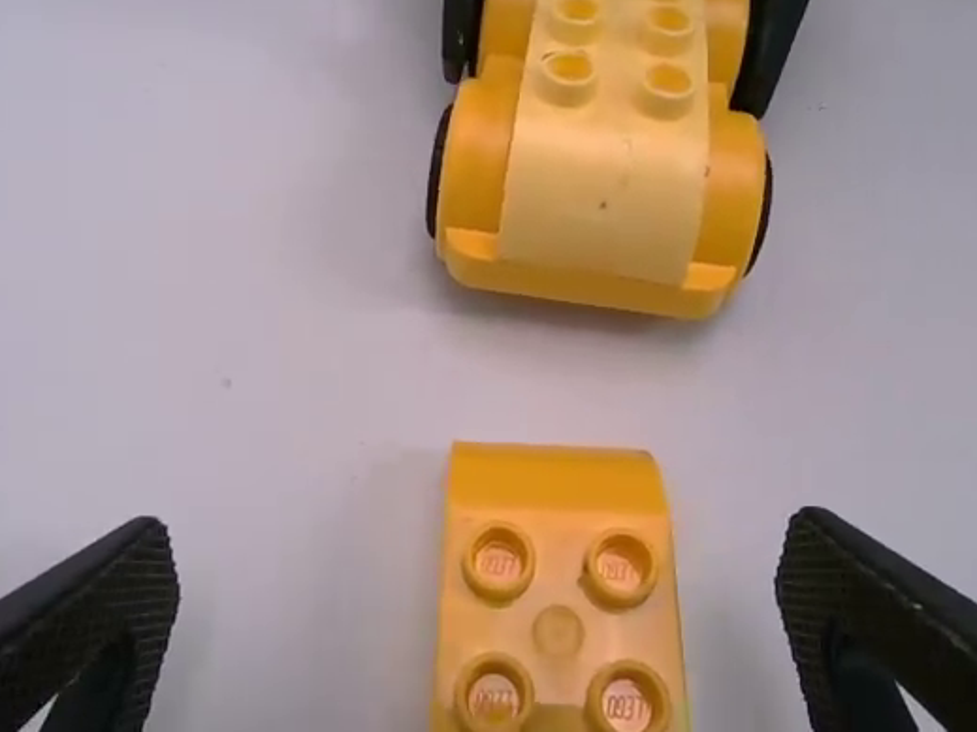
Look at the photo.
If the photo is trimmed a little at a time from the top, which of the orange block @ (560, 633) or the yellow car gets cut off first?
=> The yellow car
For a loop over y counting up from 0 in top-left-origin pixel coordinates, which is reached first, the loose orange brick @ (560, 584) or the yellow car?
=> The yellow car
